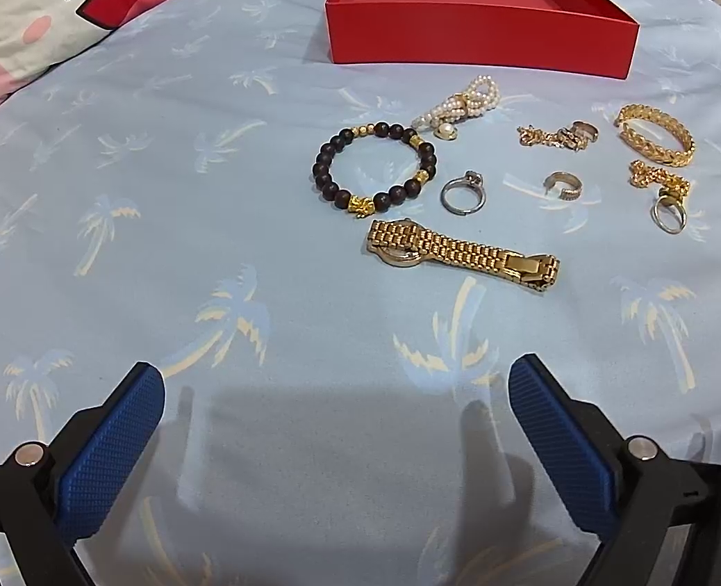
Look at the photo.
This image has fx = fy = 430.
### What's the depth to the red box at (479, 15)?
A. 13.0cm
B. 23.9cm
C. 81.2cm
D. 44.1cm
B.

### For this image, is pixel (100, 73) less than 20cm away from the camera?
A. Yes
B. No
B.

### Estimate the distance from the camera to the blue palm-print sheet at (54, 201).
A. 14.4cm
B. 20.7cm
B.

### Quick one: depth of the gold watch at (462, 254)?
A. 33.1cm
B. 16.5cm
B.

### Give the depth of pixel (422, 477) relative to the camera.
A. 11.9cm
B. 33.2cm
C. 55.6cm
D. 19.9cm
A.

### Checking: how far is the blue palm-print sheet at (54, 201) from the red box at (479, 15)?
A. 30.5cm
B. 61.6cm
A.

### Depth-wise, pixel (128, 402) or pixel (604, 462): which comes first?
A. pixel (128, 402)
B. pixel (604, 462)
B.

